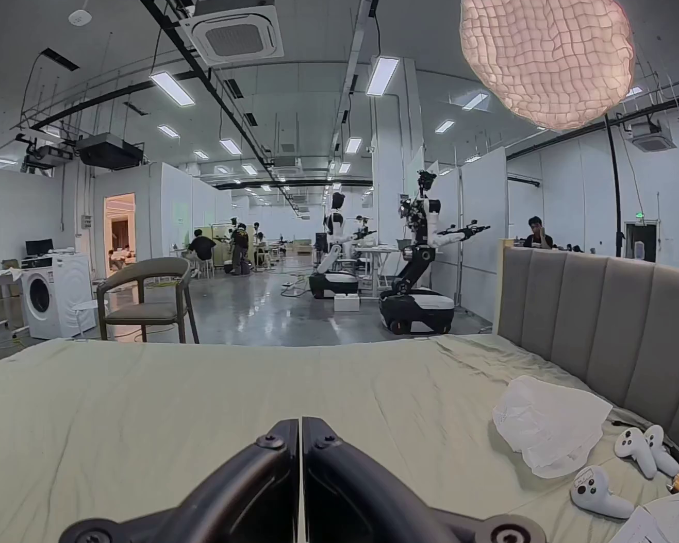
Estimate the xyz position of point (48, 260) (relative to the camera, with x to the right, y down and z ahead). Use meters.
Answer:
(-2.688, -0.169, 1.812)

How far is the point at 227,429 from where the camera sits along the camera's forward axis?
0.492 metres

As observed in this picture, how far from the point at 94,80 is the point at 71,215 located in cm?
348.9

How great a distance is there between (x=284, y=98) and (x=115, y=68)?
423.0 centimetres

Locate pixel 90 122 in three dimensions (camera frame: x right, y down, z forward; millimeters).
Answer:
(-6295, -4126, 5146)

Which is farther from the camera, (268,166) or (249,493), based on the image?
(268,166)

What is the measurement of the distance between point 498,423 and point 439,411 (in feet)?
0.470

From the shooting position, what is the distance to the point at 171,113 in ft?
20.697

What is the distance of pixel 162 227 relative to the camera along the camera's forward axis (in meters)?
6.303

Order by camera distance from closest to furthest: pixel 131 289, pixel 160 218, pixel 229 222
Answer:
1. pixel 131 289
2. pixel 160 218
3. pixel 229 222

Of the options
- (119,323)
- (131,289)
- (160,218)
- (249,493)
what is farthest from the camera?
(160,218)

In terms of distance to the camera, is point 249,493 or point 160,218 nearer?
point 249,493

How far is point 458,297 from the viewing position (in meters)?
3.526

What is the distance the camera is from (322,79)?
19.984 ft

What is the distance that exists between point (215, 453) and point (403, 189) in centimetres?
624.4

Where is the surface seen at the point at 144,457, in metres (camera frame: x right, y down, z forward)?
(-0.337, 0.326, 0.365)

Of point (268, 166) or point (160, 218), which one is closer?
point (160, 218)

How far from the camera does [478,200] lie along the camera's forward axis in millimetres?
2977

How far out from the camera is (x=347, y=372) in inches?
31.18

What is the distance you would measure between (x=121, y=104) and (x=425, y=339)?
864.4 cm

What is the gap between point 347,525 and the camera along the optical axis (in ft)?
0.194

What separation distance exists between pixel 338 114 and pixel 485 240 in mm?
5576

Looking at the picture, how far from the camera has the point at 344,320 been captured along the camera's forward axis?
3.181 meters
